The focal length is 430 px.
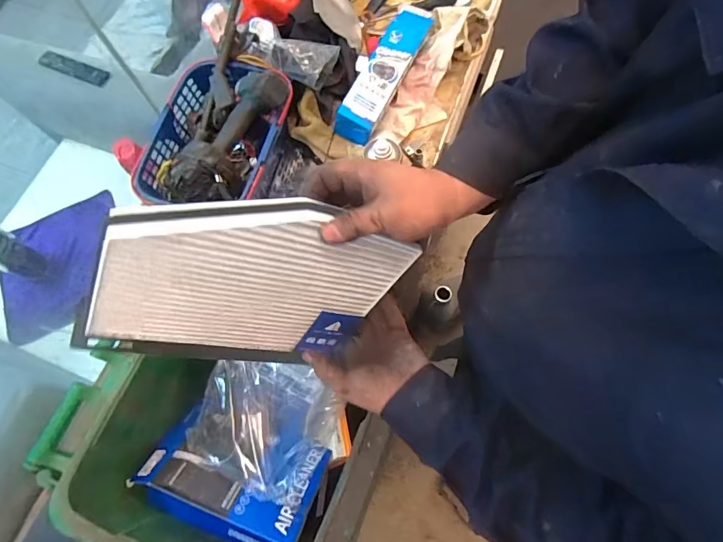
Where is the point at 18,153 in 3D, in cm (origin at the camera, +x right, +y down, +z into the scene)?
(-134.2, -46.1, 170.2)

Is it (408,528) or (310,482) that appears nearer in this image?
(310,482)

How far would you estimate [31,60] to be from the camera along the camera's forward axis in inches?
40.01

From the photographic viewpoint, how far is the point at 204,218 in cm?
35.3

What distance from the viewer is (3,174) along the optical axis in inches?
66.81

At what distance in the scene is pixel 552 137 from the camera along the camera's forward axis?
354 millimetres

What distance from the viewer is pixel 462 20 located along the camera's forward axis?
846 millimetres

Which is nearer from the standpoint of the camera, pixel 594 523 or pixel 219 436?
pixel 594 523

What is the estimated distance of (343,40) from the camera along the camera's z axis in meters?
0.797

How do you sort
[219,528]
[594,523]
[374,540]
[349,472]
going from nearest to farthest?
1. [594,523]
2. [349,472]
3. [219,528]
4. [374,540]

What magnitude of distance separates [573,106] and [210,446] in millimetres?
860

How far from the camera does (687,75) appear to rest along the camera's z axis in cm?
25.3

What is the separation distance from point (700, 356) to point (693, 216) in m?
0.067

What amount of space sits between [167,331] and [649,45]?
1.545 ft

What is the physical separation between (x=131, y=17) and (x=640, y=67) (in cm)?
161.3

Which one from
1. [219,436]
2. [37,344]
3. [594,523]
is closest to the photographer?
[594,523]

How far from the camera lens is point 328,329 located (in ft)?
1.652

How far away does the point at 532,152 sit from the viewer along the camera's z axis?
0.364 metres

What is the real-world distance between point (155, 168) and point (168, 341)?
43.2cm

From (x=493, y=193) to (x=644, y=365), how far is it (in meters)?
0.200

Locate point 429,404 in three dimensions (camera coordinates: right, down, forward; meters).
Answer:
(0.065, 0.127, 0.413)

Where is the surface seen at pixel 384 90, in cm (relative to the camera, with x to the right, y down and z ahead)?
(4.2, -32.7, 78.9)

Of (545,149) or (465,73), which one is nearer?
(545,149)
